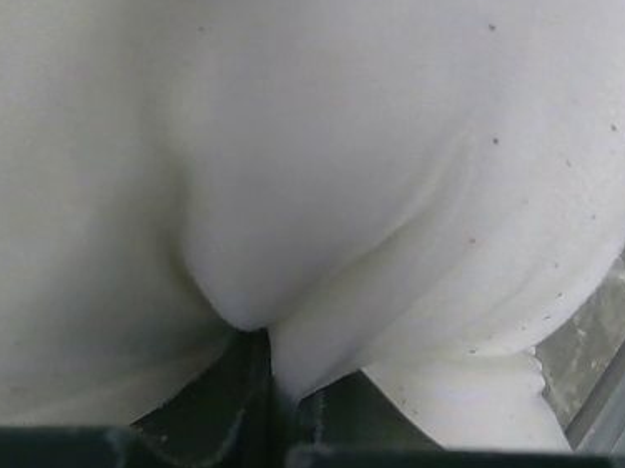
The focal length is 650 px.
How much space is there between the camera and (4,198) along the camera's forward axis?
12.7 cm

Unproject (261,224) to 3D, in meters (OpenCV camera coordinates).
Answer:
(-0.010, -0.002, 0.133)

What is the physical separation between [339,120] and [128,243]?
0.050m

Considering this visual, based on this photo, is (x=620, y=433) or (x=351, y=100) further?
(x=620, y=433)

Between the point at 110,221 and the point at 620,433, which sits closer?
the point at 110,221

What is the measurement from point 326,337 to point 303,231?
0.078ft

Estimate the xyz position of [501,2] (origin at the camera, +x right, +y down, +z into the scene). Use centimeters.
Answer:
(4.2, -5.1, 14.4)

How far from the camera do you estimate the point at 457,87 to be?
140 millimetres

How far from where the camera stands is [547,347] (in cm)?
29.7

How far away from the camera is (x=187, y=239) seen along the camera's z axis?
0.136m

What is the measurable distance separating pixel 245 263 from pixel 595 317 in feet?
0.752

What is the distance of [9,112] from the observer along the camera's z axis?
0.127m

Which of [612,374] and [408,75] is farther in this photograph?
[612,374]

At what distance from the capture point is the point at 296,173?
132mm

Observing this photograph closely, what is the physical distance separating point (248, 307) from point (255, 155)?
3.1cm

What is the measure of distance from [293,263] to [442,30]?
0.193 ft

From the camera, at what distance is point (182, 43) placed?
13.2 centimetres

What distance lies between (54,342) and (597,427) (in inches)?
10.60

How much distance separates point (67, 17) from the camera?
129mm

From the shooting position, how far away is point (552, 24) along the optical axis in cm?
14.9

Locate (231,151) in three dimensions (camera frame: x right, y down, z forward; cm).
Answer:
(-1.6, -1.7, 13.2)
